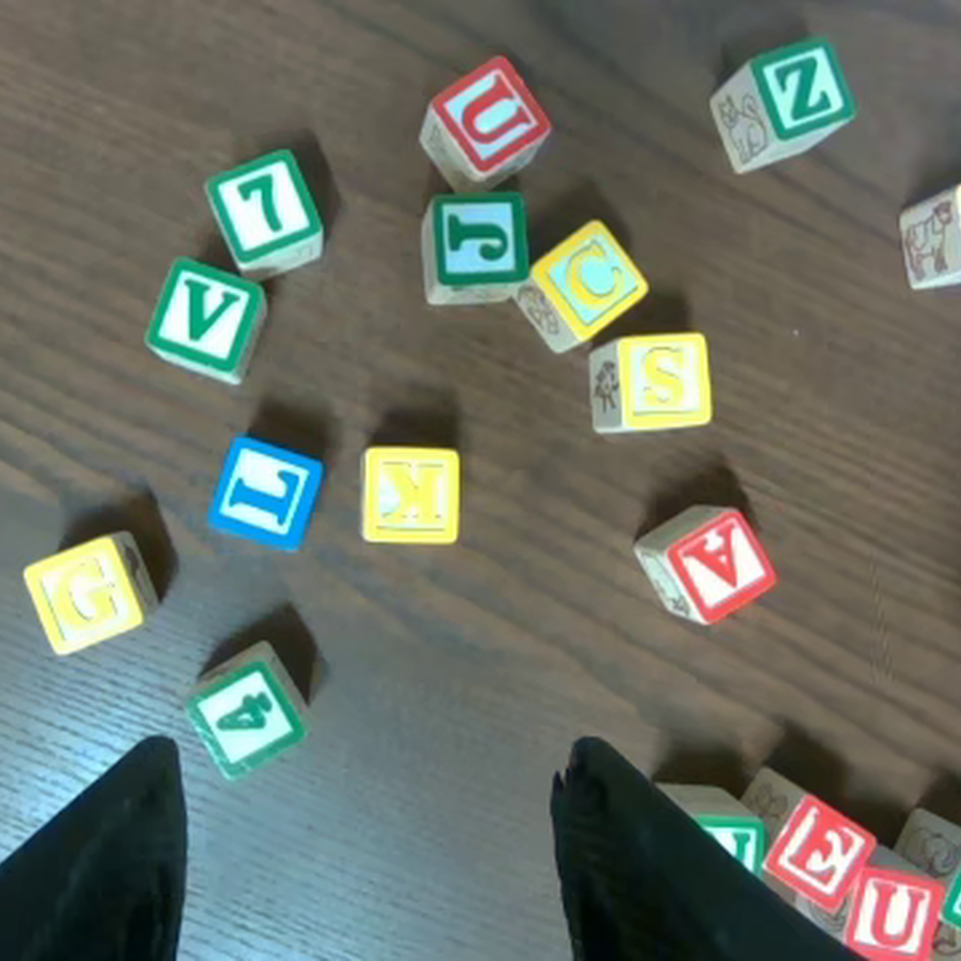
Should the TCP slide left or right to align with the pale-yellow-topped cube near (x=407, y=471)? Right, judging by the image.
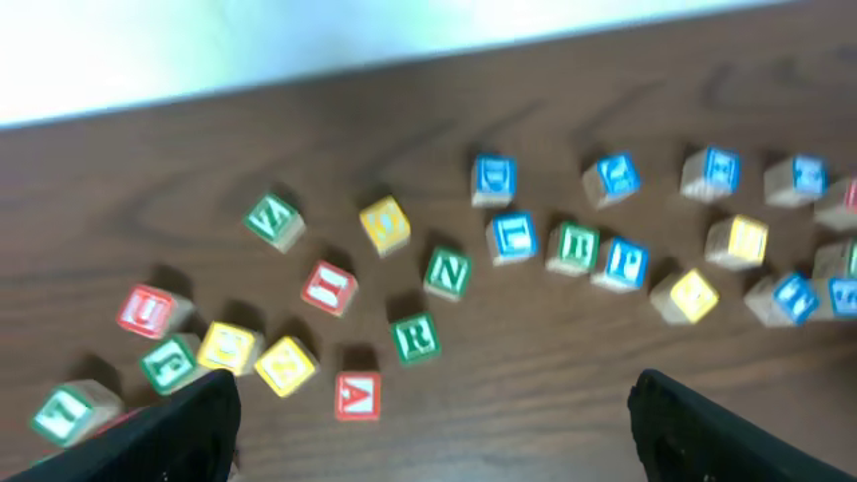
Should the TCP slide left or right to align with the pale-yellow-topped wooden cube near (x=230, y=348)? Left, judging by the image.
